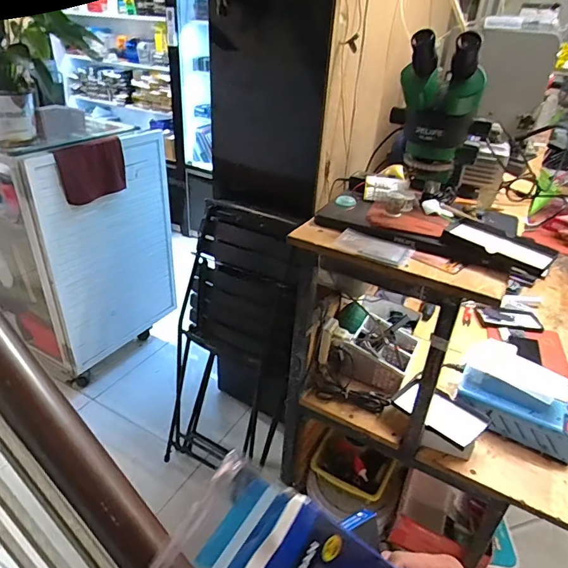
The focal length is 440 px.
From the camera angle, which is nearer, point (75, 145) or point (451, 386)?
point (451, 386)

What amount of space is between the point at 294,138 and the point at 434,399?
142.5cm

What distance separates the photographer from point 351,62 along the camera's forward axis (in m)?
1.072

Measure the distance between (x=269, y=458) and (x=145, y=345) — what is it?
0.871 meters

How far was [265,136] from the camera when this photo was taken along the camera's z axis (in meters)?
2.070

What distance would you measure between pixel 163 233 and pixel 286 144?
2.341 ft

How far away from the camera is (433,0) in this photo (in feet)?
4.319

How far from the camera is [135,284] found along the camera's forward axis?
6.089 ft

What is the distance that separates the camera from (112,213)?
5.349ft

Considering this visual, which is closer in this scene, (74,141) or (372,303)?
(372,303)

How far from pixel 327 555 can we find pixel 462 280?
525 millimetres

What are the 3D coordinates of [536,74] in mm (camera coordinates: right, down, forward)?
(624, -519, 1081)

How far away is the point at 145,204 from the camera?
173.2 cm

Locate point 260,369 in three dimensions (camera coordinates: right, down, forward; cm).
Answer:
(-7.3, 27.1, 137.9)

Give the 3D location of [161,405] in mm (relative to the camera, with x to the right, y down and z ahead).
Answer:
(-527, 522, 1881)

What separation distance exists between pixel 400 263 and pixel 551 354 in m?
0.712

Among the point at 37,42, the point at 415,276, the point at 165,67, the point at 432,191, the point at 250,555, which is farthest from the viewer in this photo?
the point at 165,67

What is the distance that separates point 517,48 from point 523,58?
0.032 meters

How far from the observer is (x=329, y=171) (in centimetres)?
123.6

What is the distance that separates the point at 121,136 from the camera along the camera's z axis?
154.1 centimetres

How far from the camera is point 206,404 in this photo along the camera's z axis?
1881mm

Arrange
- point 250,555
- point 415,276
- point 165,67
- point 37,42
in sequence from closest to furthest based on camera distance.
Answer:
point 250,555
point 415,276
point 37,42
point 165,67
